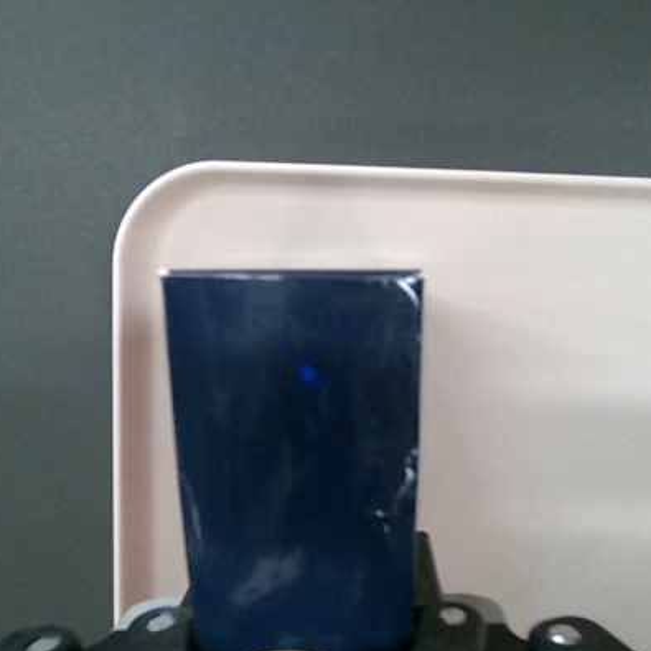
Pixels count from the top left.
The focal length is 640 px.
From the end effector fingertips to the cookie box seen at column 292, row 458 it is 2.6 in.
